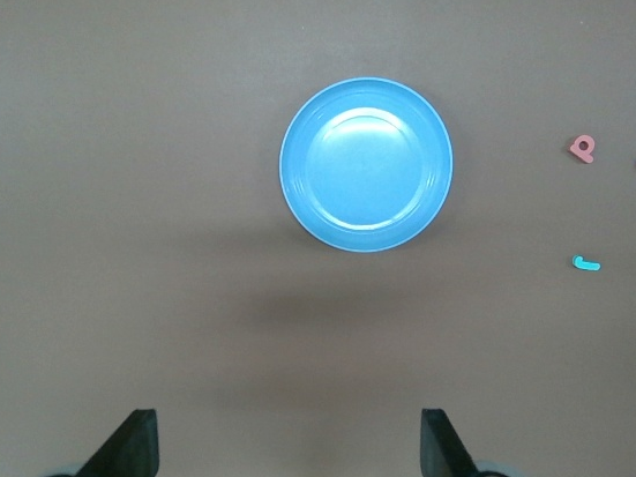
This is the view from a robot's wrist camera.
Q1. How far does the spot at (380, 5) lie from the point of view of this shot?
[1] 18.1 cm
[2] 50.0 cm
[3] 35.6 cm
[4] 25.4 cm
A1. [2]

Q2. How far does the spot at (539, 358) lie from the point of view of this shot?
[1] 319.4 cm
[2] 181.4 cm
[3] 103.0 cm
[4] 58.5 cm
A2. [4]

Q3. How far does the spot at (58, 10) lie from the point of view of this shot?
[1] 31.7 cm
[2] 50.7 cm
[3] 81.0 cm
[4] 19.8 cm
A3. [2]

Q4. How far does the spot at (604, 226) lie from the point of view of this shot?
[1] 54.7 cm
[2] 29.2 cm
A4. [1]

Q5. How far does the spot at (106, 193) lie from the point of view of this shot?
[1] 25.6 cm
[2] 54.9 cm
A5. [2]

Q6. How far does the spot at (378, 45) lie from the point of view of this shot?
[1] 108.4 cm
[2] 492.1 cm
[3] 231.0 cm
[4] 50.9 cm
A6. [4]

